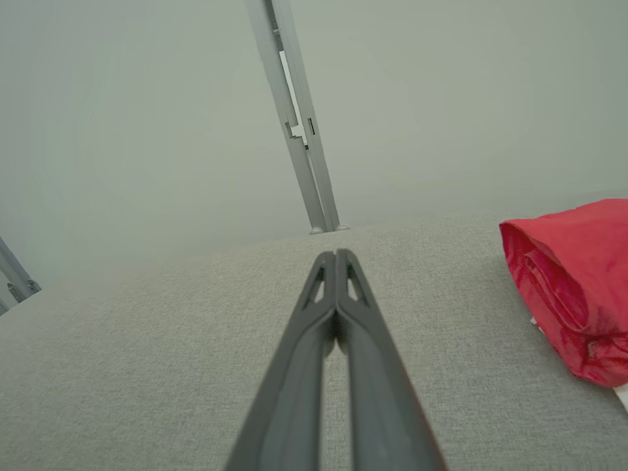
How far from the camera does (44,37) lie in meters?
0.722

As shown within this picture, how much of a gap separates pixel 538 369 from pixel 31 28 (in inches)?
43.47

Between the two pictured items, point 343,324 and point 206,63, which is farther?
point 206,63

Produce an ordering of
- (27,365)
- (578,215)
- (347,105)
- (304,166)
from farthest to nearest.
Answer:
(304,166) > (347,105) > (27,365) > (578,215)

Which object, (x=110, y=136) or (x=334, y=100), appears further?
(x=110, y=136)

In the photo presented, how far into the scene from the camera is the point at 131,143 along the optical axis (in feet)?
2.660

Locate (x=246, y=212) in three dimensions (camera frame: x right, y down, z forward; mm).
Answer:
(-174, -61, 848)

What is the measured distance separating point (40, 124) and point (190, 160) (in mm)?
414

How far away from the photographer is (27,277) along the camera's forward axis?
108.9 cm

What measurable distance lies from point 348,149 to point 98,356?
587mm

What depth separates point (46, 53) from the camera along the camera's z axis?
2.422ft

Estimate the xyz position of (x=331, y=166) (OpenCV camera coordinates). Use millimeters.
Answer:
(43, -161, 750)

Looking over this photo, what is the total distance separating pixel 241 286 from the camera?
0.406 metres

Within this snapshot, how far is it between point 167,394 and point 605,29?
87.6 cm

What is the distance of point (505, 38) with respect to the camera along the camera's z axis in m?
0.579

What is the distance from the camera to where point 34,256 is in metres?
1.043

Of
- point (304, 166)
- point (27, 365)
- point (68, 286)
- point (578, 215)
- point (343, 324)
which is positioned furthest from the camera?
point (304, 166)

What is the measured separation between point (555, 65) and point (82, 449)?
880 millimetres

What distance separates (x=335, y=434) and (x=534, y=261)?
19.4 centimetres

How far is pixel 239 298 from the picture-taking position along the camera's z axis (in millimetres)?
381

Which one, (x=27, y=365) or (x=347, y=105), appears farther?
(x=347, y=105)

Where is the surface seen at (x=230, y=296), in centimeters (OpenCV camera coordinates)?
(-10.0, 7.3, 39.1)

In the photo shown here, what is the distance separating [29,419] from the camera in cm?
29.8
